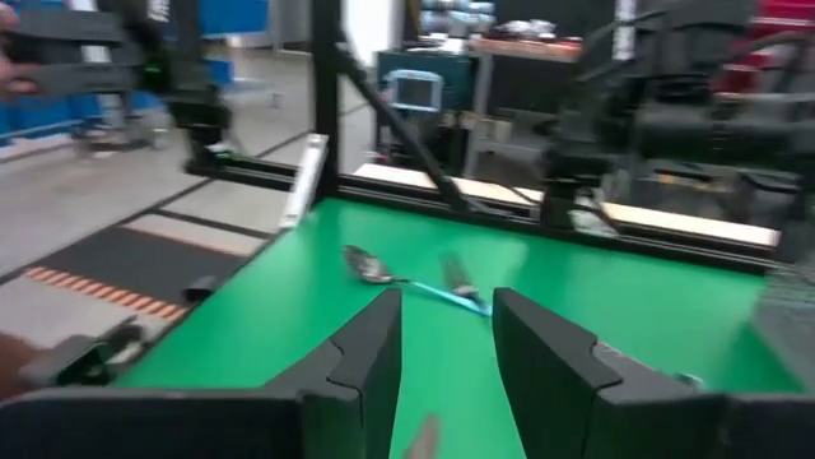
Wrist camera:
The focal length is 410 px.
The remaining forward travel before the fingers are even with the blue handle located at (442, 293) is 308 mm.
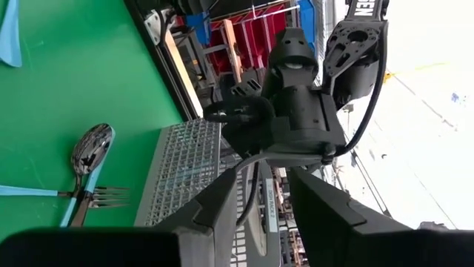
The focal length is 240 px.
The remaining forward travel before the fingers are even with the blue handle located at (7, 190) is 74 mm.
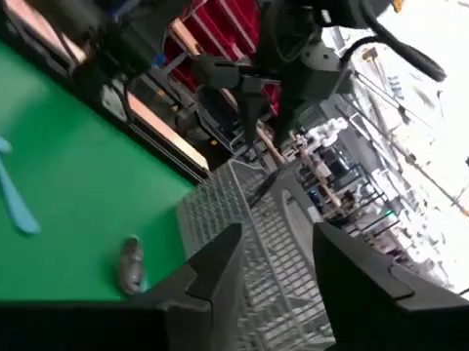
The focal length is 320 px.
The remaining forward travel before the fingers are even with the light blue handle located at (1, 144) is 217 mm.
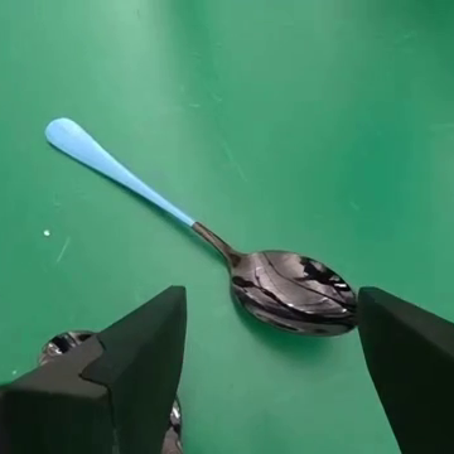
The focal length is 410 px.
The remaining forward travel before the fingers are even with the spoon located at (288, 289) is 66 mm.
